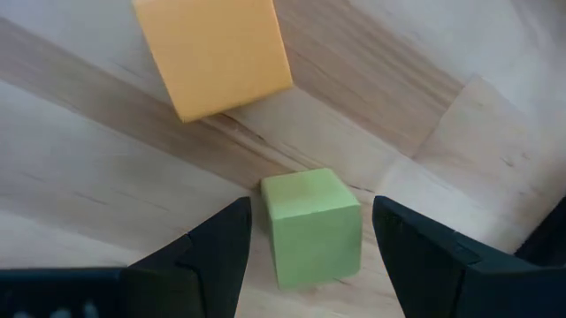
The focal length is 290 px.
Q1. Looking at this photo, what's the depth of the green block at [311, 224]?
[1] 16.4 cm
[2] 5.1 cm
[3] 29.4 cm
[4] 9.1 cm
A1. [4] 9.1 cm

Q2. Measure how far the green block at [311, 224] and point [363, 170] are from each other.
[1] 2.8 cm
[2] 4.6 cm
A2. [2] 4.6 cm

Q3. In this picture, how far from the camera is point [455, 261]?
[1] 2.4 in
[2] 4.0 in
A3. [1] 2.4 in

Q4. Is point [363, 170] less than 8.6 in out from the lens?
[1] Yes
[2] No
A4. [1] Yes

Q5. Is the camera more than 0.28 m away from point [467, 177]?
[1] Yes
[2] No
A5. [2] No

